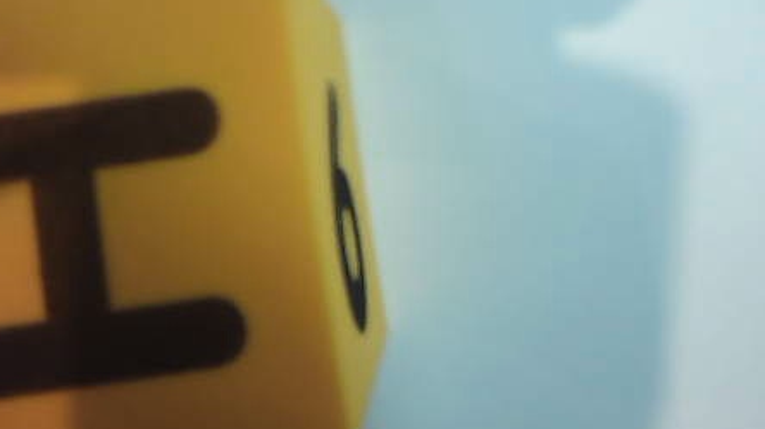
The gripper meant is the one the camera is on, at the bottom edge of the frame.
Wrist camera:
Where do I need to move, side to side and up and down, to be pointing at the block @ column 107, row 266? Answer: 19 mm to the left, 30 mm up
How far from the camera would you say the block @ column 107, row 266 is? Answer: approx. 76 mm
